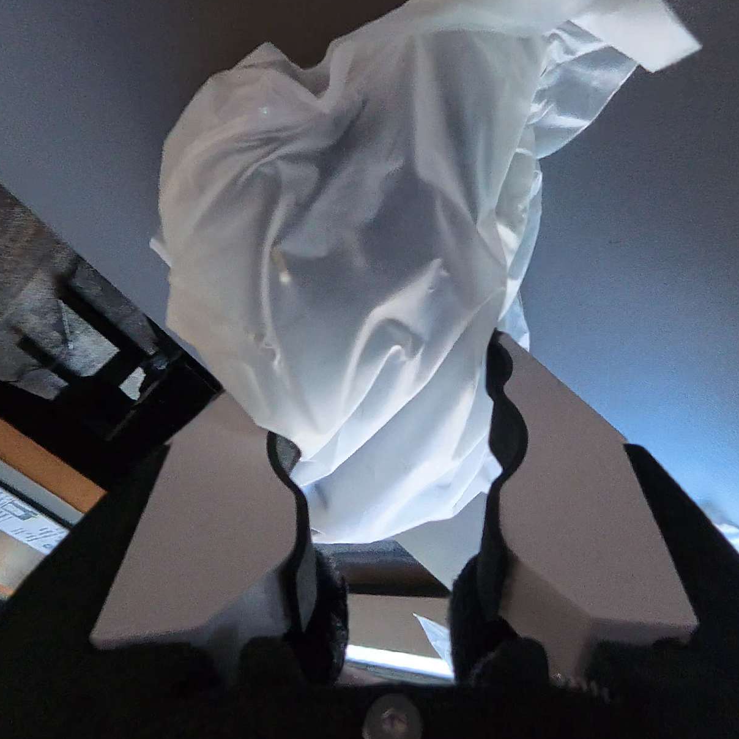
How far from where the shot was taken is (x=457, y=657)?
0.08 meters

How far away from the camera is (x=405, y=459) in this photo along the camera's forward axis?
0.12 m

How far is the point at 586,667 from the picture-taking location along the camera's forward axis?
0.199ft

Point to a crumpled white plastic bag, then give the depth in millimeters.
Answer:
(357,242), 89 millimeters

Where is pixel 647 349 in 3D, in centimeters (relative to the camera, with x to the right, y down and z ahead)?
(9.0, -0.6, 15.1)

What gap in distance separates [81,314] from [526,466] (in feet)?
6.13

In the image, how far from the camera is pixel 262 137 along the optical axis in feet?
0.29

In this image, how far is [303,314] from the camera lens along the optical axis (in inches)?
3.47

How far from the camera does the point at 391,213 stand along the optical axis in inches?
3.57

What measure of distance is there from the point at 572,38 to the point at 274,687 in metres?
0.13

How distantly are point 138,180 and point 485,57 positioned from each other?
0.14m

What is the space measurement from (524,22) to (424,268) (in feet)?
0.18

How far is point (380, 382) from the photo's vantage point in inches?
3.85

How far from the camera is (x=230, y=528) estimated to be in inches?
3.02

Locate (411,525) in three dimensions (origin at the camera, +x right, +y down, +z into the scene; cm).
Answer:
(1.3, 4.5, 14.1)
